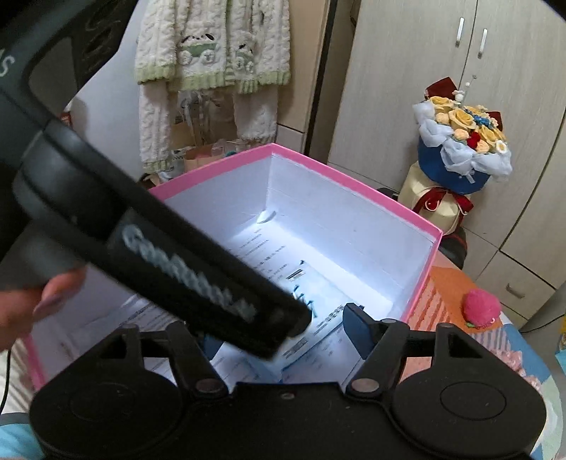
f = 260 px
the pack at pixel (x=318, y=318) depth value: 22.9 centimetres
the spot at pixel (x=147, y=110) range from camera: 68.9 centimetres
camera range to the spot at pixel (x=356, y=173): 87.9 centimetres
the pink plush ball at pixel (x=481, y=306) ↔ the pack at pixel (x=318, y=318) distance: 22.2 centimetres
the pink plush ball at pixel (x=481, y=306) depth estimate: 26.2 centimetres
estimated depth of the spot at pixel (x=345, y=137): 82.6 centimetres
